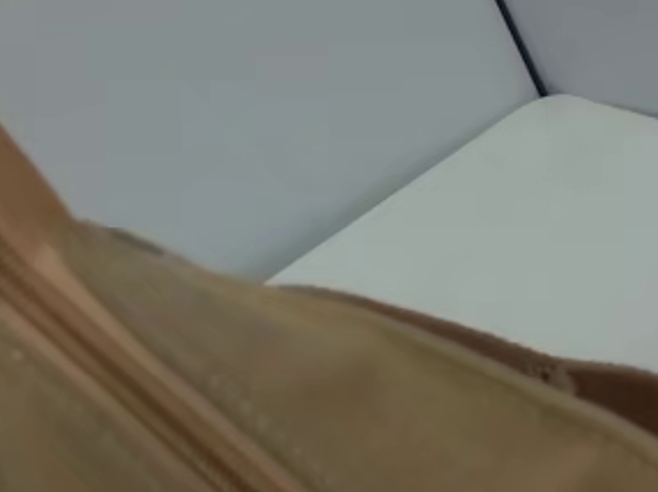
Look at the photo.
the point at x=12, y=83 camera distance:
756 mm
the point at x=95, y=136 camera range:
780 mm
measured depth of the point at x=74, y=132:
776 mm
the point at x=332, y=233 distance from lens:
847 mm
real distance the point at x=525, y=191 to the point at x=146, y=74:
222 mm
